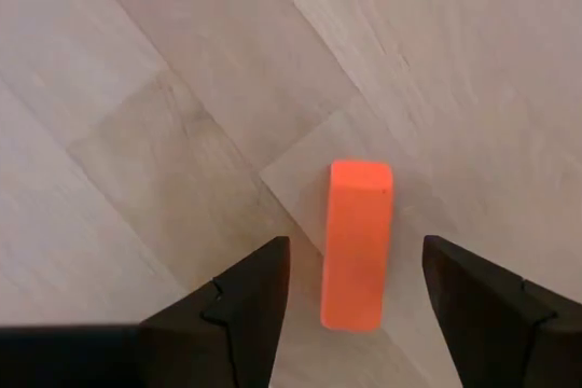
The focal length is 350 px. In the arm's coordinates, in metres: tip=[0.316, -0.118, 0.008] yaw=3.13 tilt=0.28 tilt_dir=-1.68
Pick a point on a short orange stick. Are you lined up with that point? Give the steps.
Short orange stick: pixel (358, 245)
Where the gripper would land: (358, 247)
Offset right in the picture: about 0.000 m
Offset up in the picture: about 0.001 m
Picture right, in the arm's axes = (cos(yaw), sin(yaw)) = (cos(3.13), sin(3.13)) = (-1.000, 0.012)
Picture up, in the arm's axes = (-sin(yaw), cos(yaw)) = (-0.012, -1.000)
Move = offset right * picture right + offset up * picture up = 0.000 * (-1.000, 0.012) + 0.001 * (-0.012, -1.000) = (0.000, -0.001) m
New position = tip + move = (0.316, -0.118) + (0.000, -0.001) = (0.316, -0.119) m
Length of the move = sqrt(0.000^2 + (-0.001)^2) = 0.001 m
Lined up (within 0.02 m)? 0.001 < 0.02, so yes
